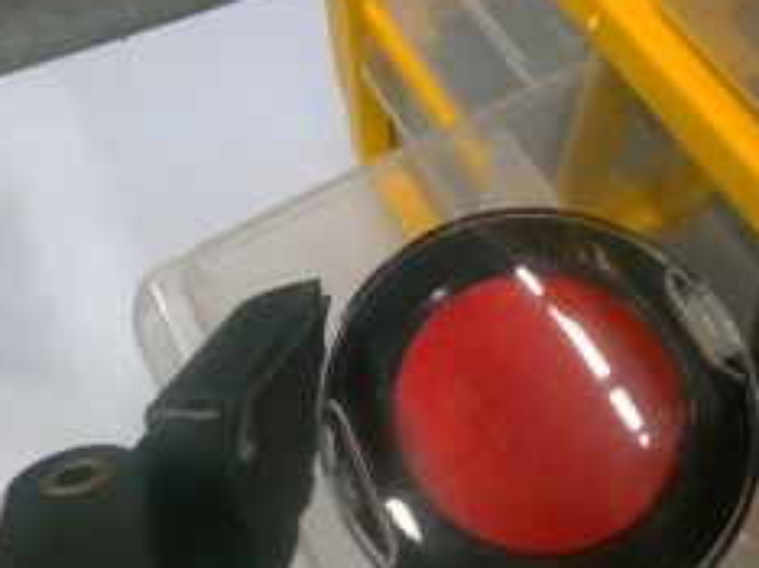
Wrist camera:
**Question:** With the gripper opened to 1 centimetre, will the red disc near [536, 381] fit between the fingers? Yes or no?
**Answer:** no

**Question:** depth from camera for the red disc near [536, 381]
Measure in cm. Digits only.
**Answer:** 8.4

